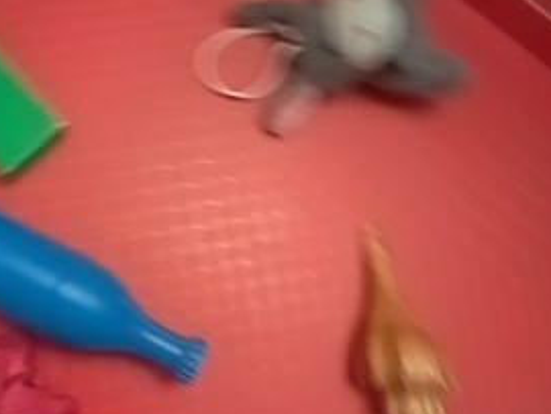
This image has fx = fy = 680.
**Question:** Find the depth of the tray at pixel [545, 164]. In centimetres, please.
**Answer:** roughly 33.9 centimetres

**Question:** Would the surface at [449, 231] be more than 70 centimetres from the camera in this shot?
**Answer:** no

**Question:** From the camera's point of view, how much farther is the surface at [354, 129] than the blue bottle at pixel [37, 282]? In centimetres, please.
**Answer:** roughly 7.3 centimetres

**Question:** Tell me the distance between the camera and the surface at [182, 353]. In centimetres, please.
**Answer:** roughly 26.2 centimetres

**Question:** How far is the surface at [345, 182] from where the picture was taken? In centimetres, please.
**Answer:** roughly 31.1 centimetres

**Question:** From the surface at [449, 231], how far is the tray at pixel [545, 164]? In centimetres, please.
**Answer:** roughly 6.2 centimetres

